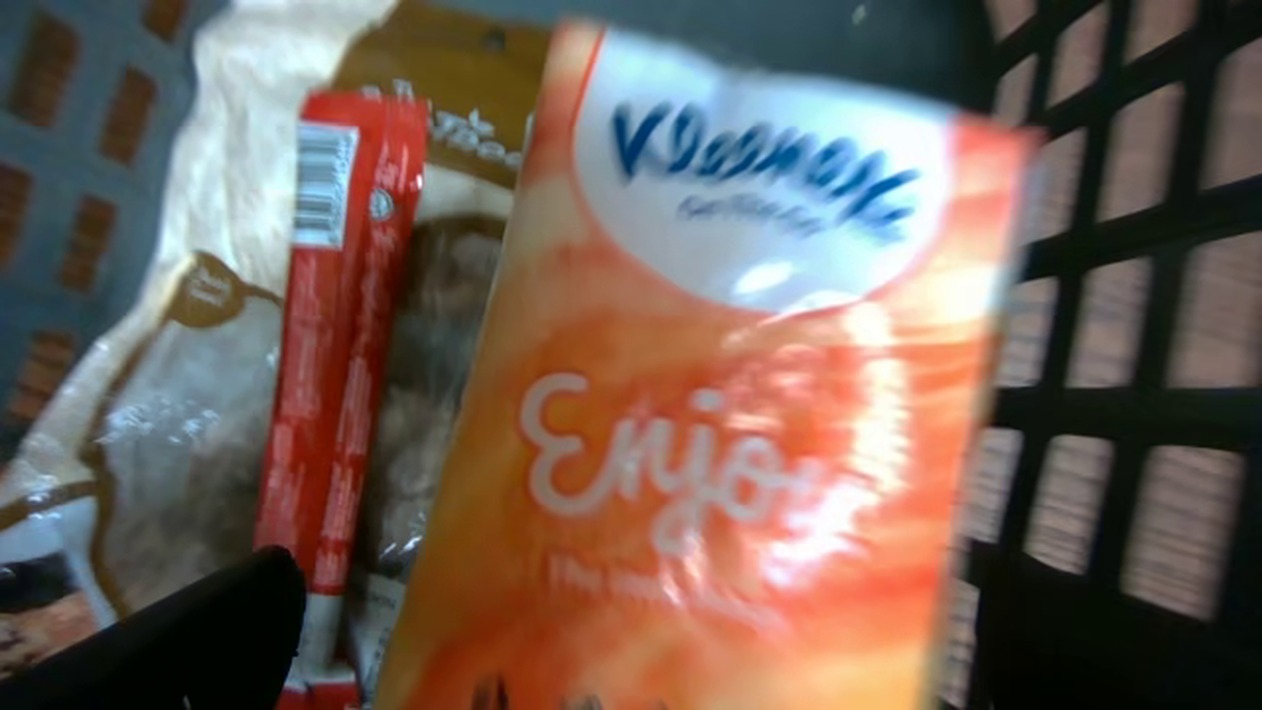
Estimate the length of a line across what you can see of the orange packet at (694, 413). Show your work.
Physical size ≈ 5.3 cm
Edge pixels: (476, 364), (959, 473)
Apparent size = √((959 − 476)² + (473 − 364)²) = 495 px
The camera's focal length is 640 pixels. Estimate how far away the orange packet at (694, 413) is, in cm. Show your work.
Depth = focal length × physical size / apparent size = 640 × 5.3 / 495 = 6.9 cm
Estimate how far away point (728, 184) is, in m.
0.069
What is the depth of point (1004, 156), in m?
0.069
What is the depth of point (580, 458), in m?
0.067
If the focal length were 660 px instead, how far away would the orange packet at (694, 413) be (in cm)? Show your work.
Depth = focal length × physical size / apparent size = 660 × 5.3 / 495 = 7.1 cm
